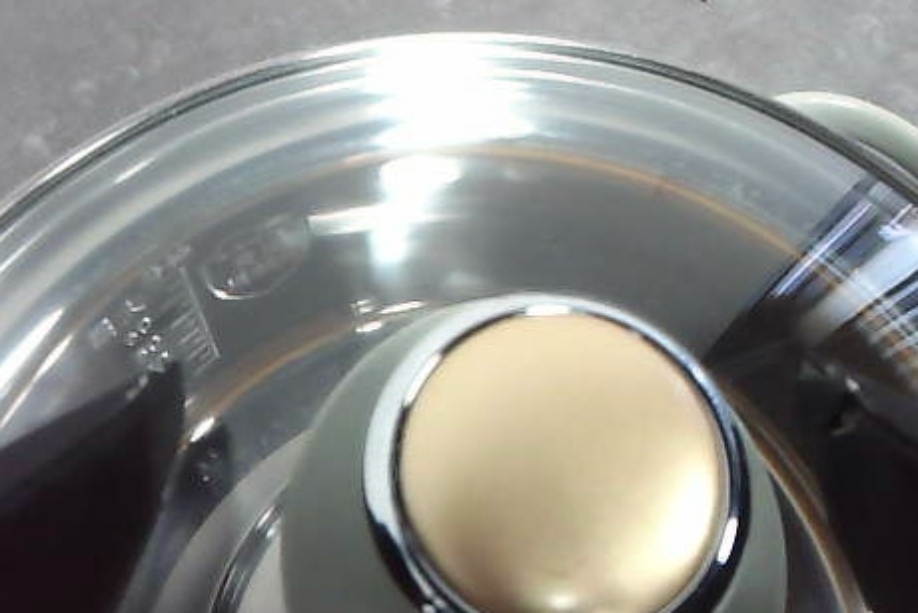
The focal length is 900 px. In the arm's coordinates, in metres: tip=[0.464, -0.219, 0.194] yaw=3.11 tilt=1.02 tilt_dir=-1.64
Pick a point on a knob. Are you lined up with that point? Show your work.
Knob: pixel (557, 474)
Where the gripper would land, going straight down: (491, 387)
Error right in the picture ≈ 0.008 m
Error up in the picture ≈ -0.020 m
Picture right, in the arm's axes = (cos(yaw), sin(yaw)) = (cos(3.11), sin(3.11)) = (-1.000, 0.032)
Picture up, in the arm's axes = (-sin(yaw), cos(yaw)) = (-0.032, -1.000)
Move = error right × picture right + error up × picture up = 0.008 × (-1.000, 0.032) + (-0.020) × (-0.032, -1.000) = (-0.007, 0.020) m
New position = tip + move = (0.464, -0.219) + (-0.007, 0.020) = (0.457, -0.199) m
Length of the move = √((-0.007)² + 0.020²) = 0.021 m
Lined up (within 0.02 m)? 0.021 ≥ 0.02, so no
